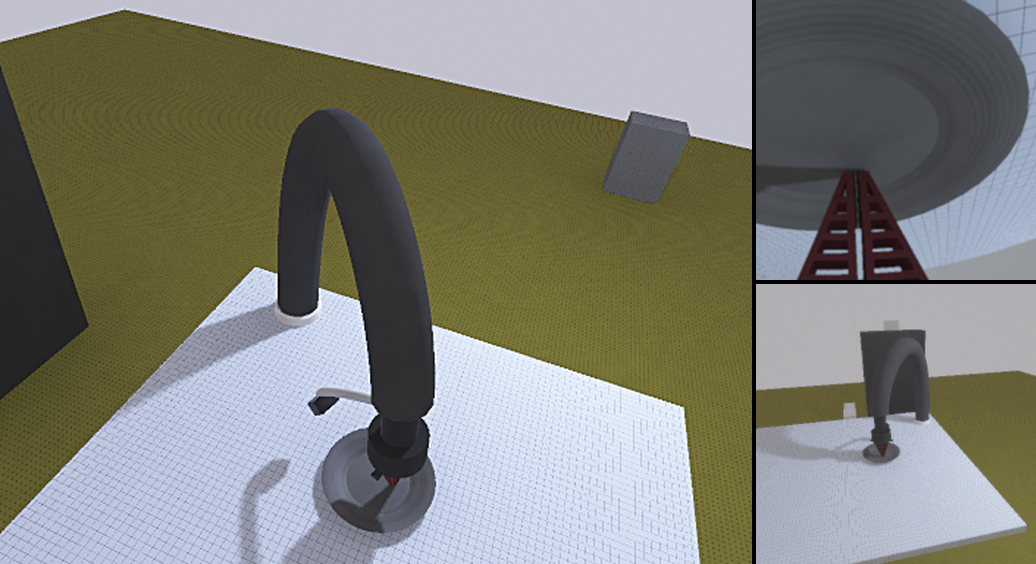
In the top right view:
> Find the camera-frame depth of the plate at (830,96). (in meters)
roughly 0.096 meters
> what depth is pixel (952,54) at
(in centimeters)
roughly 8.0 centimeters
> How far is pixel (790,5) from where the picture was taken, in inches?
roughly 2.2 inches
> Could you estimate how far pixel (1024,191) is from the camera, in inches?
roughly 9.1 inches
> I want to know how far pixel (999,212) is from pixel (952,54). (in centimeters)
roughly 22.7 centimeters
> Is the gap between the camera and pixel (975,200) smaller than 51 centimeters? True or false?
true
